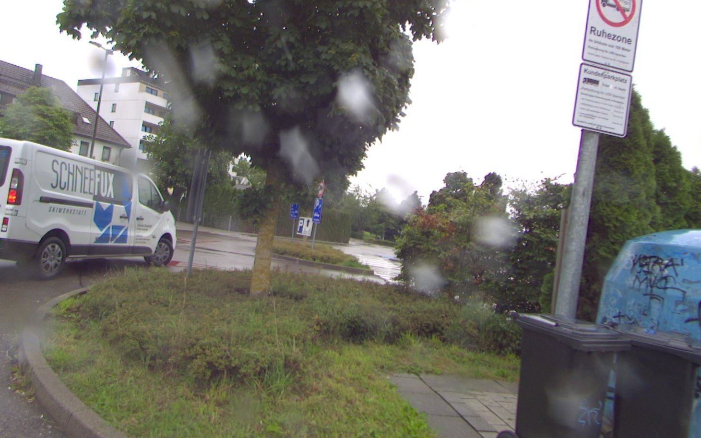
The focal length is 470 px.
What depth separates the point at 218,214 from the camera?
32013 millimetres

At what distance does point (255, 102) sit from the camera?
4.54 metres

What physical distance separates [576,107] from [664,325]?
1.99 m

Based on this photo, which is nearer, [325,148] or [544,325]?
[325,148]

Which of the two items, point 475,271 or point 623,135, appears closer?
point 623,135

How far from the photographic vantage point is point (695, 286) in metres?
3.34

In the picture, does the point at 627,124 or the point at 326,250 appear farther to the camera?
the point at 326,250

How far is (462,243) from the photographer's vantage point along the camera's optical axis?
27.6 feet

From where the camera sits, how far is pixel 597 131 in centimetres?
465

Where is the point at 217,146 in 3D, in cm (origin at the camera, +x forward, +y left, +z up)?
(577, 165, 87)

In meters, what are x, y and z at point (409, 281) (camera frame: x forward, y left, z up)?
(9.89, -1.20, -1.24)

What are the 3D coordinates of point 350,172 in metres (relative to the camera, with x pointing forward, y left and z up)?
(5.96, 0.00, 0.56)

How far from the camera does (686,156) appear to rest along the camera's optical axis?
5307mm

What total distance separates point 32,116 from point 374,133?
26.0 meters

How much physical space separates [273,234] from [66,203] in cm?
352

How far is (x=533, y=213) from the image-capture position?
7.70 m

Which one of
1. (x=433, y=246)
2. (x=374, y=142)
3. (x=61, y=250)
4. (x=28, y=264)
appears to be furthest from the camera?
(x=433, y=246)

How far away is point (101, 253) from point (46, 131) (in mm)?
20460

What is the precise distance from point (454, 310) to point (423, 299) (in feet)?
5.15

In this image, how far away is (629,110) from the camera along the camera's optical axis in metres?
4.72

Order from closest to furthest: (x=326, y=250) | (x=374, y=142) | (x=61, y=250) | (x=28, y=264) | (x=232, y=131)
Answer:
(x=232, y=131) → (x=374, y=142) → (x=28, y=264) → (x=61, y=250) → (x=326, y=250)

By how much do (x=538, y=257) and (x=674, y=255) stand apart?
12.8 ft

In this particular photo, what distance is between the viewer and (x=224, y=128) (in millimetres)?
5397
